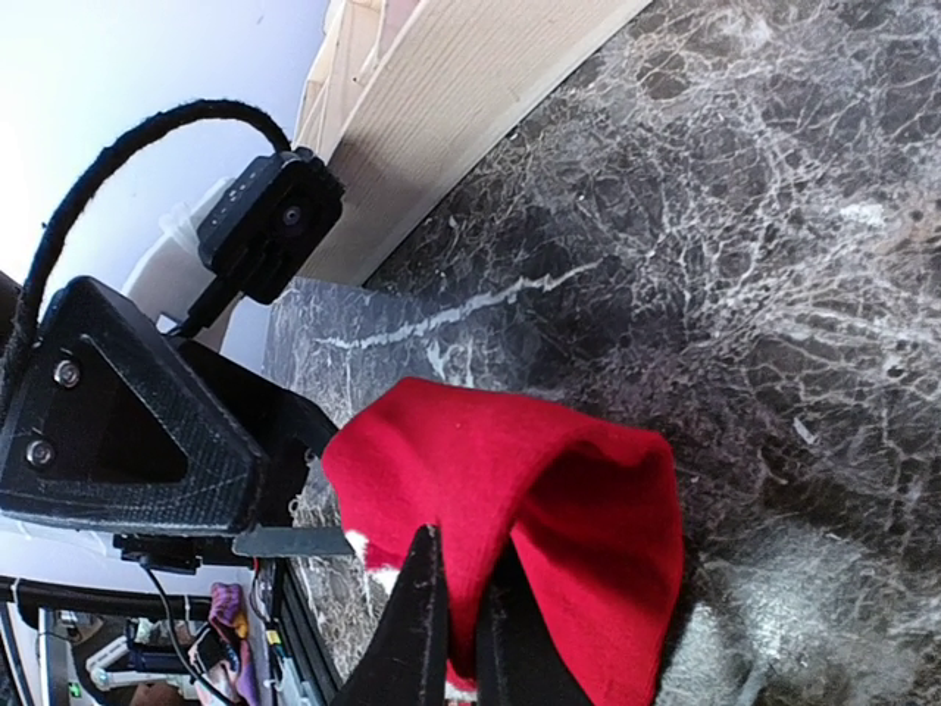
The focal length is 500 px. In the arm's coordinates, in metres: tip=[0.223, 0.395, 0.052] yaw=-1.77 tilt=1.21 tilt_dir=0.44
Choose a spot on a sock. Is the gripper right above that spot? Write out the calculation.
Sock: pixel (559, 486)
Where the gripper would land: (590, 521)
Gap right in the picture ≈ -0.004 m
Gap up in the picture ≈ 0.007 m
Picture right, in the arm's axes = (cos(yaw), sin(yaw)) = (cos(-1.77), sin(-1.77)) = (-0.198, -0.980)
Picture up, in the arm's axes = (-sin(yaw), cos(yaw)) = (0.980, -0.198)
Move = gap right · picture right + gap up · picture up = -0.004 · (-0.198, -0.980) + 0.007 · (0.980, -0.198) = (0.008, 0.003) m
Target = tip + move = (0.223, 0.395) + (0.008, 0.003) = (0.231, 0.398) m
Length of the move = √(0.008² + 0.003²) = 0.009 m
Lined up (within 0.02 m)? 0.009 < 0.02, so yes
